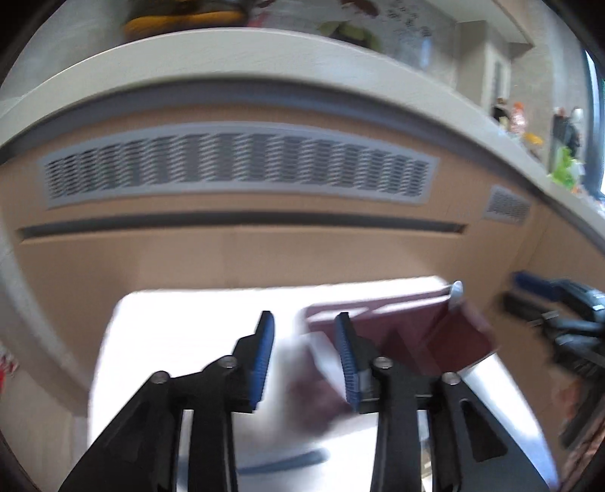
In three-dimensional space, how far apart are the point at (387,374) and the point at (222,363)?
~0.060 m.
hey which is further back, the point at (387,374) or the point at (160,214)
The point at (160,214).
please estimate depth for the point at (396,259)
~0.379 m.
